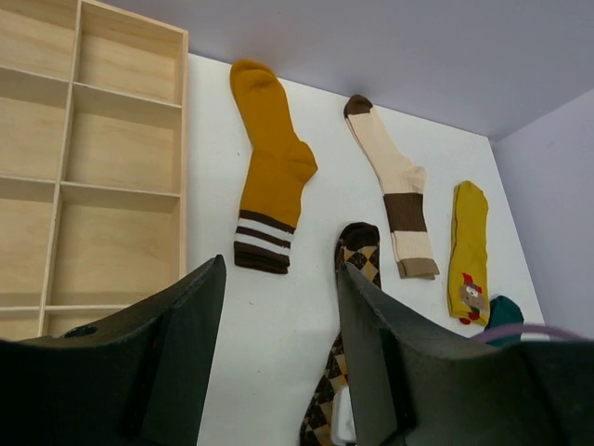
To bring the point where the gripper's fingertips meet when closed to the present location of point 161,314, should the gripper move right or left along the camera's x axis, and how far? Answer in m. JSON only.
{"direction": "left", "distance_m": 0.026}

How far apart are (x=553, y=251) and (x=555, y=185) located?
133 mm

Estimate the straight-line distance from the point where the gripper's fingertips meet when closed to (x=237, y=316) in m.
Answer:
0.281

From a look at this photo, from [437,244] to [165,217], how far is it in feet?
1.447

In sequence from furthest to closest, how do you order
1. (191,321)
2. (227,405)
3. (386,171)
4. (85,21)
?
(386,171)
(85,21)
(227,405)
(191,321)

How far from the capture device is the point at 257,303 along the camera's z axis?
42.7cm

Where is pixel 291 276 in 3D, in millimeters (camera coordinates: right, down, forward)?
(-5, 64, 460)

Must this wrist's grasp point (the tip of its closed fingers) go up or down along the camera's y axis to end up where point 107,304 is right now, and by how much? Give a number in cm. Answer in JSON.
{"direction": "down", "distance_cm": 5.8}

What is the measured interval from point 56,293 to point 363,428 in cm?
33.7

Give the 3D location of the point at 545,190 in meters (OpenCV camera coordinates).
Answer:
(0.517, -0.073, 0.744)

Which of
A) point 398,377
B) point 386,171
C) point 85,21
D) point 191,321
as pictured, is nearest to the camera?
point 398,377

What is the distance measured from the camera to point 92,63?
1.364 ft

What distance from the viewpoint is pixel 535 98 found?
0.691 meters

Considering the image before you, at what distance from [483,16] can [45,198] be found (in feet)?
1.885

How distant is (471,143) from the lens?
0.768 meters

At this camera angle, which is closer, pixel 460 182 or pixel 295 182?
pixel 295 182

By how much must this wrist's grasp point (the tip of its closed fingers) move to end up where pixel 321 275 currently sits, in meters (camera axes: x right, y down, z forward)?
(0.040, 0.049, 0.333)

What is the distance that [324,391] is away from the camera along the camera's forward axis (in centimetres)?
42.3

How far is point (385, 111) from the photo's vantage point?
0.659 meters

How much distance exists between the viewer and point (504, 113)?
0.732 m

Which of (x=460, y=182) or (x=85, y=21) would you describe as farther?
(x=460, y=182)

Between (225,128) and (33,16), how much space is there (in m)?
0.236

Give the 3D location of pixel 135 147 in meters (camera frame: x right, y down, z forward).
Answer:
(-0.182, -0.089, 0.410)

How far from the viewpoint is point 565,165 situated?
715mm

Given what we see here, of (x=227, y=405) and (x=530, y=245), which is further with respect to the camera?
(x=530, y=245)

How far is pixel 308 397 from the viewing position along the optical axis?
421mm

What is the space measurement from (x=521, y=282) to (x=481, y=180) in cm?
21.4
